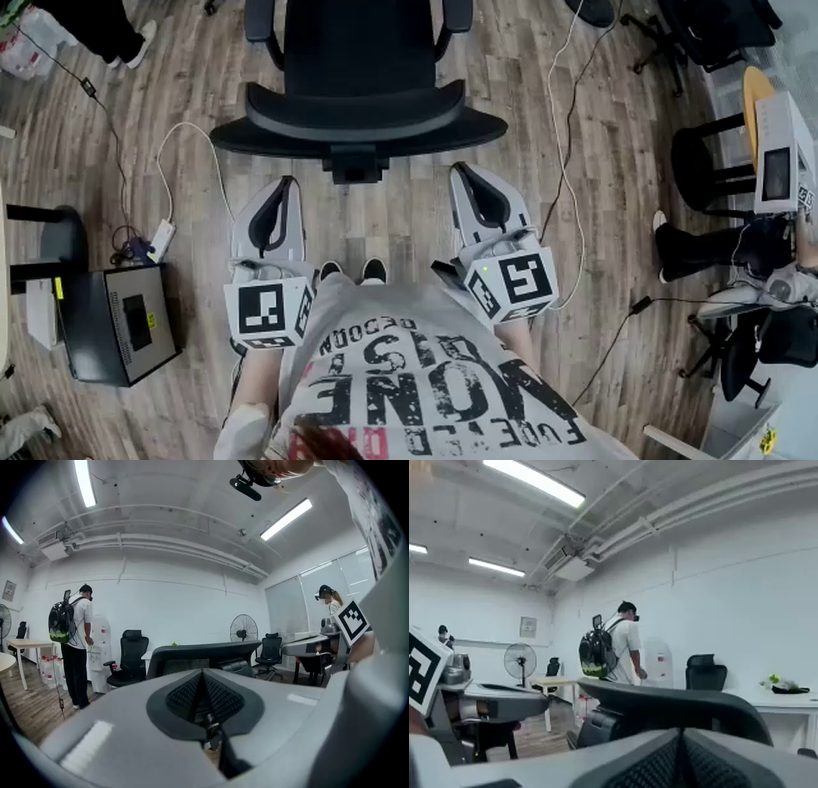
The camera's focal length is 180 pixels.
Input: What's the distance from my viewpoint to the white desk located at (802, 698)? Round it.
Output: 0.7 m
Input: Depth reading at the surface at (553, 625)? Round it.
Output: 5.7 m
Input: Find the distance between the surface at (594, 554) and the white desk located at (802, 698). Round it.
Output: 3.5 m
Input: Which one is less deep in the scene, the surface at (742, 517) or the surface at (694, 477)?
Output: The surface at (742, 517)
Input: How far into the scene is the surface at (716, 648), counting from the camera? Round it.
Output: 1.7 m
